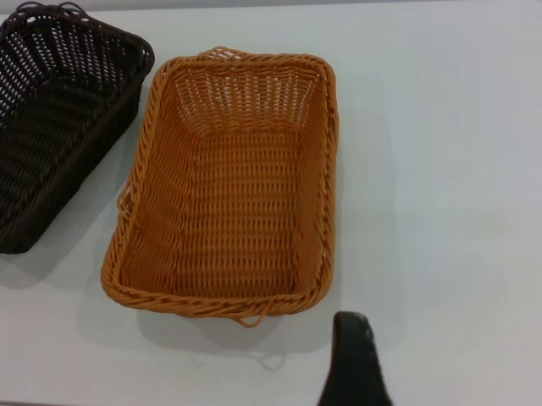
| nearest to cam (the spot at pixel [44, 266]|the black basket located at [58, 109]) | spot at pixel [44, 266] |
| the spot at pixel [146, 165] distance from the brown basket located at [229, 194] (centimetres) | 9.8 |
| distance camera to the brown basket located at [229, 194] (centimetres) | 54.7 |
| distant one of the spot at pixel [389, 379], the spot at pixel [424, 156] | spot at pixel [424, 156] |
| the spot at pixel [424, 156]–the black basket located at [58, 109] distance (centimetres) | 43.1 |
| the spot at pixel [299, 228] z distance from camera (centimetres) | 51.8 |
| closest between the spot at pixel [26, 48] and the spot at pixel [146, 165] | spot at pixel [146, 165] |
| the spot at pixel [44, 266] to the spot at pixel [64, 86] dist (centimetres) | 24.2 |
